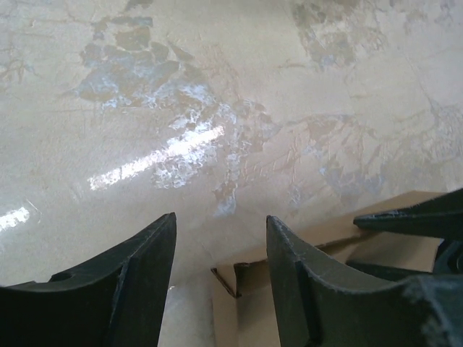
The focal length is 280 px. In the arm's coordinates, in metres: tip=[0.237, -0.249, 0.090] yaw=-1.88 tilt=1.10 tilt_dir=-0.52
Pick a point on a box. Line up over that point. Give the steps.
Box: at (357, 243)
Spot straight below the gripper: (185, 227)
Gap right in the image ~ 0.095 m
Gap up in the image ~ -0.013 m
Image right, in the arm's axes = (cos(yaw), sin(yaw)) = (cos(-1.88), sin(-1.88)) = (-0.304, -0.953)
Image up, in the arm's axes = (-sin(yaw), cos(yaw)) = (0.953, -0.304)
Move = gap right * image right + gap up * image up = 0.095 * (-0.304, -0.953) + (-0.013) * (0.953, -0.304) = (-0.041, -0.087) m
Target = tip + move = (0.237, -0.249) + (-0.041, -0.087) = (0.196, -0.336) m
Distance to move = sqrt((-0.041)**2 + (-0.087)**2) = 0.096 m
Lined up before the move (within 0.02 m)? 0.096 >= 0.02, so no
